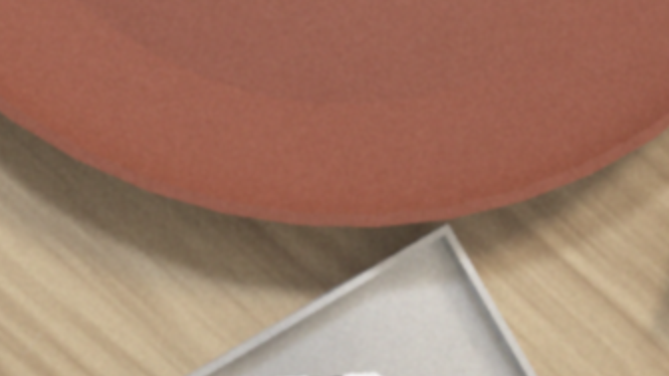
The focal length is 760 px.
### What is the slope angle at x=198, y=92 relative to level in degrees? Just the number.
26

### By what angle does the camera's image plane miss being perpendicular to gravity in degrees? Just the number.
7

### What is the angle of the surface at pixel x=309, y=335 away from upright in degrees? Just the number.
90

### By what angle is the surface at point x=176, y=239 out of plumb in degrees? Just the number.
90

